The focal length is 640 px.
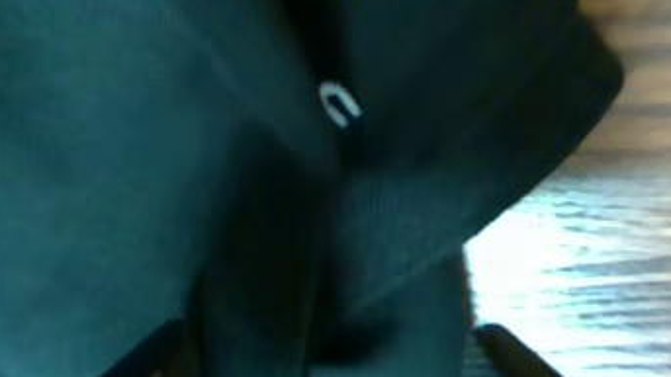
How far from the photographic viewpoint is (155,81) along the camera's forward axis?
0.109 meters

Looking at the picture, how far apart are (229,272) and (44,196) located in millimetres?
42

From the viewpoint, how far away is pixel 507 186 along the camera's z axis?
106 millimetres

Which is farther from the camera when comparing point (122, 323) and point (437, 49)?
point (122, 323)

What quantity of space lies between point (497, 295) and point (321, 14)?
62 millimetres

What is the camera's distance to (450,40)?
0.098m

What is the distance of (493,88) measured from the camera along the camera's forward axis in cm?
10.0

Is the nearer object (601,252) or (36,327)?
(601,252)

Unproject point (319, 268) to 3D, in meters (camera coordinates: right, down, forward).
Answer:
(-0.003, 0.014, 0.115)

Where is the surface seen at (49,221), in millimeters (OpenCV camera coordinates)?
(-57, 7, 128)

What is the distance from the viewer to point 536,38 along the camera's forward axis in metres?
0.096

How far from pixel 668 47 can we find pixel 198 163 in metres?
0.080

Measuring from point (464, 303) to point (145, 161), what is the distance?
0.215ft

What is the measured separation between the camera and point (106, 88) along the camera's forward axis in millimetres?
112

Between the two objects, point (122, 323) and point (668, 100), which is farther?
point (122, 323)

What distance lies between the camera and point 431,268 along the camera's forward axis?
4.58 inches

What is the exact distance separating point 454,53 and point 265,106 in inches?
1.29

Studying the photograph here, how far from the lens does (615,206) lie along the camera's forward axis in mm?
109

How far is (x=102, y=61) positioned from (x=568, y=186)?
0.084 metres

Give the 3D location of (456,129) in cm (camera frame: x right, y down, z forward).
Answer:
(2.0, -1.0, 10.3)

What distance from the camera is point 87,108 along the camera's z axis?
0.378 ft
